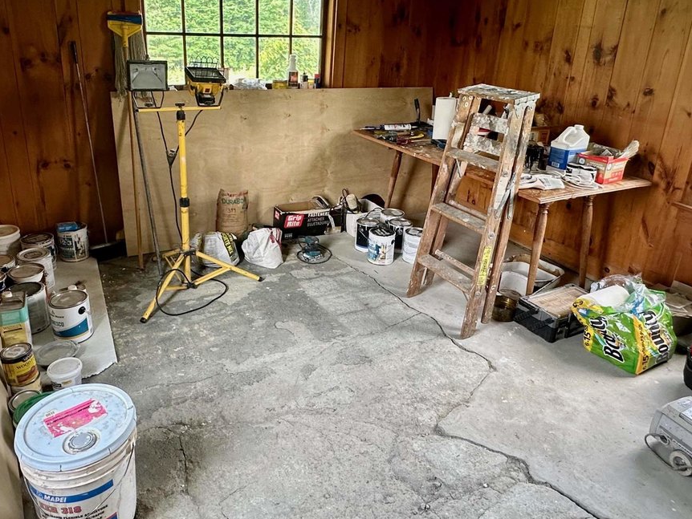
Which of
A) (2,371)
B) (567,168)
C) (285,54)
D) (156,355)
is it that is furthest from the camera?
(285,54)

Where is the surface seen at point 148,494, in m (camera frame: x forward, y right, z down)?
(1.80, -0.67, 0.78)

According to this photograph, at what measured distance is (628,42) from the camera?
10.1 feet

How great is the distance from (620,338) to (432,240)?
3.53ft

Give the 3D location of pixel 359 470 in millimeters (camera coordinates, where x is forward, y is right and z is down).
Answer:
(1951, 38, 739)

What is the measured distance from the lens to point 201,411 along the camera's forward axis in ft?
7.06

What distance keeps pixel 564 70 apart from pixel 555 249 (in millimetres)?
1227

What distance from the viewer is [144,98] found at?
2.92 meters

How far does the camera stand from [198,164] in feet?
11.1

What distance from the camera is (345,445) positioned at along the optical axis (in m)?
2.05

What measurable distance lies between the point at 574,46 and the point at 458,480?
111 inches

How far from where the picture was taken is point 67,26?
286 cm

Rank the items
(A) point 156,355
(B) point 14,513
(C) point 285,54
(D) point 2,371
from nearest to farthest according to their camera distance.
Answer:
(B) point 14,513 < (D) point 2,371 < (A) point 156,355 < (C) point 285,54

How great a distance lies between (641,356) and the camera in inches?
99.9

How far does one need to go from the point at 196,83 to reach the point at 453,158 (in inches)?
58.8

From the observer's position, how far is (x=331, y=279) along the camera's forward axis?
10.8 ft

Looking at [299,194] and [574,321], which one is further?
[299,194]

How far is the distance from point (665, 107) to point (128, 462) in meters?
3.18

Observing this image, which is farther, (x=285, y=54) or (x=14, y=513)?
(x=285, y=54)

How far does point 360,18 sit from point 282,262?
1920mm

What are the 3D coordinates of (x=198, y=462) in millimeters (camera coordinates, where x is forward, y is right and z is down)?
(1930, -537, 717)

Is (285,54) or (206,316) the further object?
(285,54)

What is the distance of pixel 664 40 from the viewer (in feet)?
9.58
